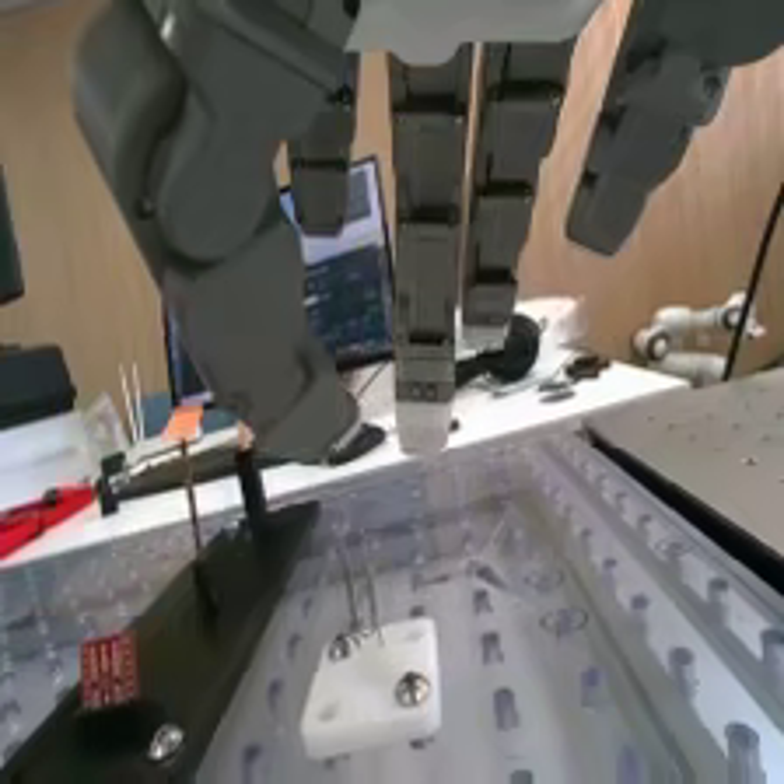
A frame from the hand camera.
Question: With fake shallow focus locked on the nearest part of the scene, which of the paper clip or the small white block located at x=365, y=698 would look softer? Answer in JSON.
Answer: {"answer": "the paper clip"}

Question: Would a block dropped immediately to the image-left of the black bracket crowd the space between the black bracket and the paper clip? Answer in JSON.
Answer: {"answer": "no"}

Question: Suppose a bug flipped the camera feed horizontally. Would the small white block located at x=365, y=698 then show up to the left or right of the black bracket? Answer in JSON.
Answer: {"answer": "left"}

